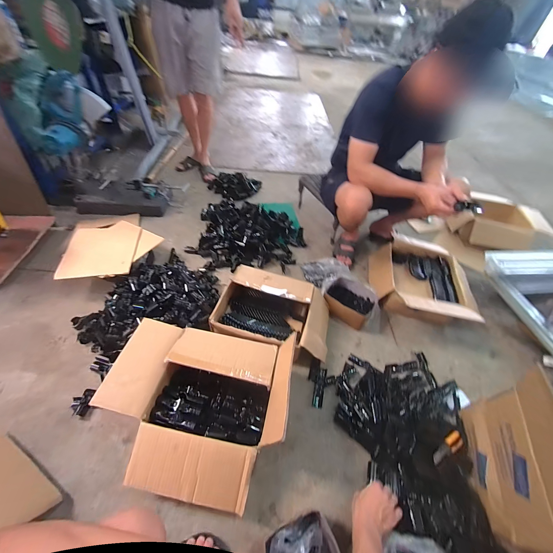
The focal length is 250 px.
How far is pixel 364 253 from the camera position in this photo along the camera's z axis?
4.476ft

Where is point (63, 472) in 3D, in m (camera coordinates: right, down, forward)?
(-0.559, 0.514, 0.669)

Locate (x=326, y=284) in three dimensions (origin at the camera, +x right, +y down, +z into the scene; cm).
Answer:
(22.0, 3.6, 112.5)

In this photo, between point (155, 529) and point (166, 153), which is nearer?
point (155, 529)

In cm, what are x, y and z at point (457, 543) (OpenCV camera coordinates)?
(45.1, 66.4, 63.4)

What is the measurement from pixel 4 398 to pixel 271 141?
2.31m

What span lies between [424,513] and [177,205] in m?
1.60

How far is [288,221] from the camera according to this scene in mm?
1416

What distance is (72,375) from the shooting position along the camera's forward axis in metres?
0.82

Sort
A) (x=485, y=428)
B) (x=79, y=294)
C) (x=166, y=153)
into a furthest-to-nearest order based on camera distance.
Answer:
(x=166, y=153) > (x=79, y=294) > (x=485, y=428)

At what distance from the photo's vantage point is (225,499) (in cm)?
59.8

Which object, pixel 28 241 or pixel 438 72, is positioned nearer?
pixel 438 72

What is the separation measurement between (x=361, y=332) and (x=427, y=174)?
2.376ft

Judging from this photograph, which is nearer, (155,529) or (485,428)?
(155,529)

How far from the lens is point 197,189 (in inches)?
62.71

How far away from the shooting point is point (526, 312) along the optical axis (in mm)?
1027

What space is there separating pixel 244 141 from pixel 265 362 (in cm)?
205.8

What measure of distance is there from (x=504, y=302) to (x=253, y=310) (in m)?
1.11

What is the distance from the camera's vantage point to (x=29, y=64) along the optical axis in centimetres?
120.7

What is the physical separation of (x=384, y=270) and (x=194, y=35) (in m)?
1.51

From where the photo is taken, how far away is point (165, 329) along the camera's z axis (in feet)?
2.58

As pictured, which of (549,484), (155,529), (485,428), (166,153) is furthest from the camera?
(166,153)

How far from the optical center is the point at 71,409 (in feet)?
2.48
